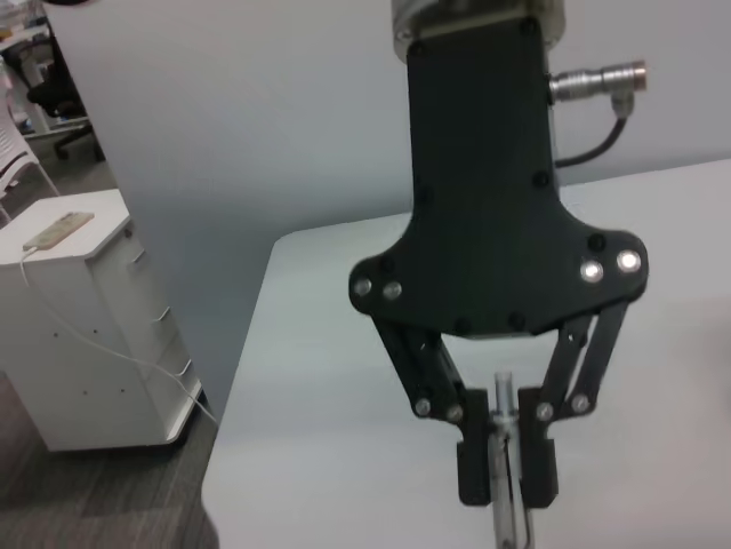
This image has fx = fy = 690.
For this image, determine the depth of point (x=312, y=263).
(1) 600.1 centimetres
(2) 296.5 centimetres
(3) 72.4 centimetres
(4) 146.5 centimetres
3
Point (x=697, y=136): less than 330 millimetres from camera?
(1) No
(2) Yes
1
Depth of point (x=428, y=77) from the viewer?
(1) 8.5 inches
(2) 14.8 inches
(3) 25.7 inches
1
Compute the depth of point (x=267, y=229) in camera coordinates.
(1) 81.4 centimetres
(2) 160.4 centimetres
1
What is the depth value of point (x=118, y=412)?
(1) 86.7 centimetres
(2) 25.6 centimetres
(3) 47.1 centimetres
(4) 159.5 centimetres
4
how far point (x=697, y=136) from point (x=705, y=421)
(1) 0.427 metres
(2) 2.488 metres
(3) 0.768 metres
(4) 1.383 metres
1
